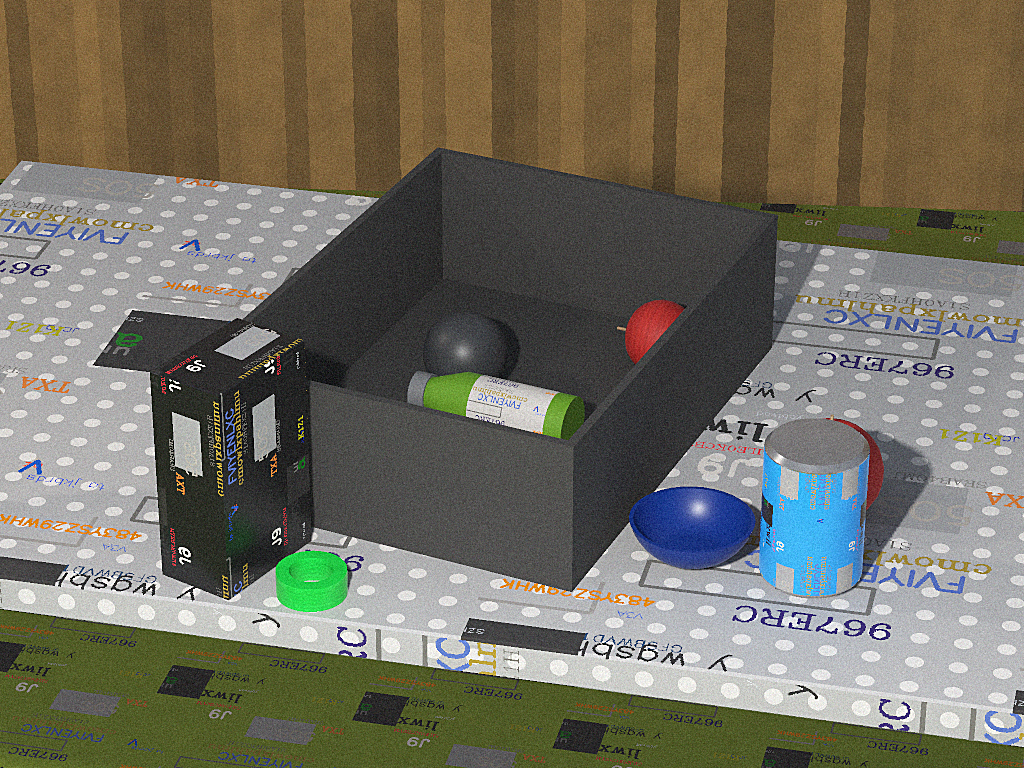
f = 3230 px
Tell me the distance from the camera to the bowl at pixel (692, 526).

2.37 m

Tell me the distance from the camera to the surface at (300, 197).

2.86 m

Tell me the distance from the camera to the can at pixel (813, 508).

2.26 m

